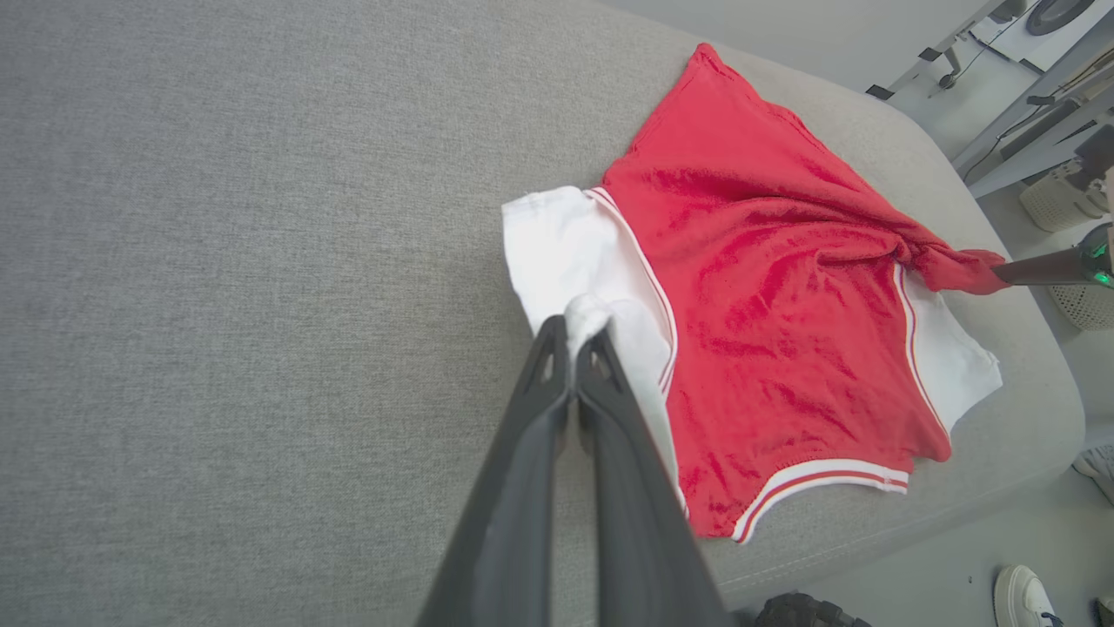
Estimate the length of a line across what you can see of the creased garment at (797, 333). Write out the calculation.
Actual size ≈ 30.2 cm
Edge pixels: (636, 136), (911, 472)
Apparent size = √((911 − 636)² + (472 − 136)²) = 434 px
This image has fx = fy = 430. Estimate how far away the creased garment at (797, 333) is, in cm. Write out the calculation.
Distance from the camera = focal length × actual size ÷ apparent size = 430 × 30.2 ÷ 434 = 29.9 cm
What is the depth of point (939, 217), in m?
0.454
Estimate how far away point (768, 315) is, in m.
0.277
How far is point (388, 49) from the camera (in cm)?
26.5
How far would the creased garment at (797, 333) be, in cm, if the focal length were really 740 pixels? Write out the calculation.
Distance from the camera = focal length × actual size ÷ apparent size = 740 × 30.2 ÷ 434 = 51.5 cm
